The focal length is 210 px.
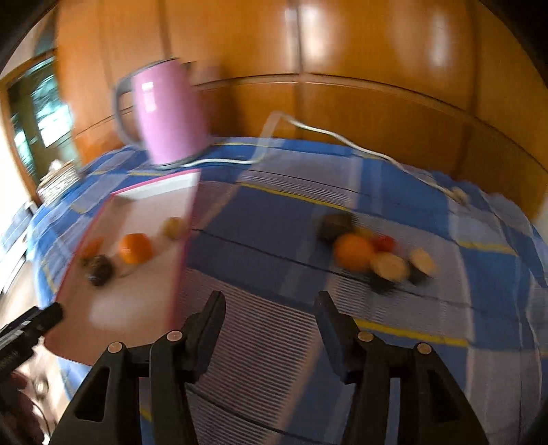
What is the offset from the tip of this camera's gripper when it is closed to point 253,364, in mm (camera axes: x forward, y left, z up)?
(13, 13, -61)

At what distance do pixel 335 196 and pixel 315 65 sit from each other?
29.6 cm

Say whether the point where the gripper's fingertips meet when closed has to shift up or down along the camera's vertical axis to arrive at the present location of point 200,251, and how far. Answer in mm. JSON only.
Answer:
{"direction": "up", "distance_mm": 22}

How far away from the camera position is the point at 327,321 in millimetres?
89

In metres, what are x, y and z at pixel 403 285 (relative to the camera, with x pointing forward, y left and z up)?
(0.183, -0.140, -0.049)

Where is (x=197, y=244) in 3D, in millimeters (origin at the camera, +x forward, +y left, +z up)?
(236, 84, -7)

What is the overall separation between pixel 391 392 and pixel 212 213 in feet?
0.934

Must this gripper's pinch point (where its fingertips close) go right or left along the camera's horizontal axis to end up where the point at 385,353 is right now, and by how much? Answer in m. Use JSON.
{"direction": "right", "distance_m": 0.042}

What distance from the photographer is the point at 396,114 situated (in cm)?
31.8

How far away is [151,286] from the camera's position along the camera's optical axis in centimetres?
19.2

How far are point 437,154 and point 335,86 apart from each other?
0.878 ft

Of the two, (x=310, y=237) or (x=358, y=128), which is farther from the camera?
(x=358, y=128)

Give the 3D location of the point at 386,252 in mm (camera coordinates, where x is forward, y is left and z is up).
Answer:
(197, -122, -14)

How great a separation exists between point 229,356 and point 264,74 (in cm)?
51.2

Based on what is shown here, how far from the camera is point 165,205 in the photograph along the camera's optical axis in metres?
0.294

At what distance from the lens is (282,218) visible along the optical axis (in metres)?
0.263

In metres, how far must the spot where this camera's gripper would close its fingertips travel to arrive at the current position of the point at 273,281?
0.072

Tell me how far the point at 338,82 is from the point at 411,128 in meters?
0.180

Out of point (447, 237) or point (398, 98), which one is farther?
point (398, 98)

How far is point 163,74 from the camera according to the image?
27.0 cm

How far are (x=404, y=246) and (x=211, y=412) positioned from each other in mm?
261

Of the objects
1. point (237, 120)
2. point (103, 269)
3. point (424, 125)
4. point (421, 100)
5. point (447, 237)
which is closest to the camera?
point (103, 269)

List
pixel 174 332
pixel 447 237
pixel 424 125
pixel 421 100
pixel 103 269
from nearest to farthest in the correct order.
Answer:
1. pixel 174 332
2. pixel 103 269
3. pixel 447 237
4. pixel 421 100
5. pixel 424 125

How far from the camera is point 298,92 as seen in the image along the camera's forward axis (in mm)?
376

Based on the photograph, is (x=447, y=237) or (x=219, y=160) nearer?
(x=447, y=237)

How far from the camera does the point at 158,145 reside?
1.187 feet

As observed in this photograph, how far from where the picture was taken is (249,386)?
12.9 centimetres
